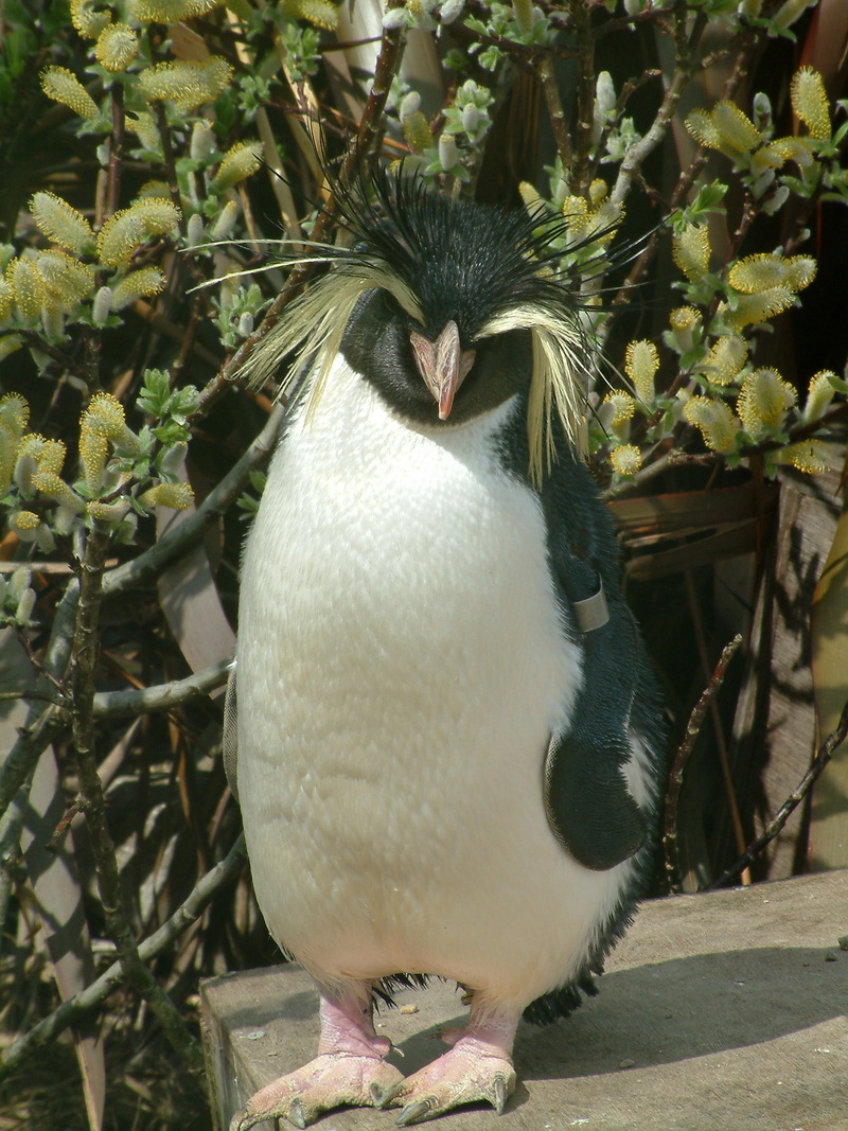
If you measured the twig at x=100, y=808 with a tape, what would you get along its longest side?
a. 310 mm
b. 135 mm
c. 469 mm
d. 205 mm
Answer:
a.
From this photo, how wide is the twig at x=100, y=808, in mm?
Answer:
13 mm
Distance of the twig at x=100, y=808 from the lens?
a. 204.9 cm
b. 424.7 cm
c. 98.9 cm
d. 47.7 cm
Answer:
c.
